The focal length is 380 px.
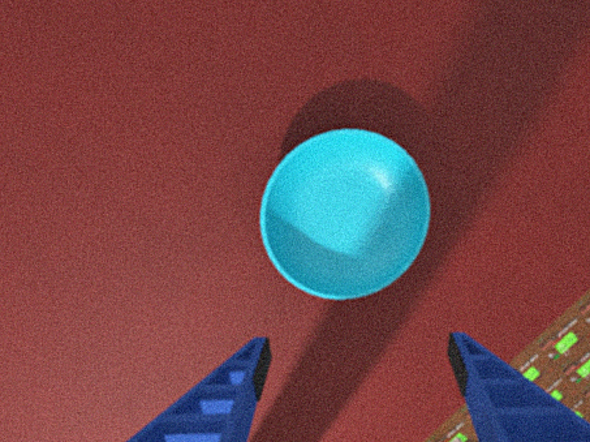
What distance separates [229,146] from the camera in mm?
306

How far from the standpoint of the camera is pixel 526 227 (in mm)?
344

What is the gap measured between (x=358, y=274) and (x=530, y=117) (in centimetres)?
20.1

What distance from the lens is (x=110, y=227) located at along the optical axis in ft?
1.031

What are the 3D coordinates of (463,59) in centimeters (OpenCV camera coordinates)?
(13.4, -12.5, 30.2)

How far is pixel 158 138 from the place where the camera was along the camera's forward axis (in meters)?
0.301

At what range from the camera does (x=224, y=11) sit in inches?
11.21

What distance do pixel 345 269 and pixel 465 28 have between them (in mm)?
210

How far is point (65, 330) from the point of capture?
0.332 meters

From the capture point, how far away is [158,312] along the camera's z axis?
334mm

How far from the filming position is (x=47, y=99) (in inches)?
11.45

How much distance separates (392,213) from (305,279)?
0.093m

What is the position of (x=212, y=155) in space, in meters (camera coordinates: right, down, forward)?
(-0.058, -0.046, 0.307)

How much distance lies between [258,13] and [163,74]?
0.253 feet

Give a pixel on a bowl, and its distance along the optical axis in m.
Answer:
(344, 214), 0.322 m
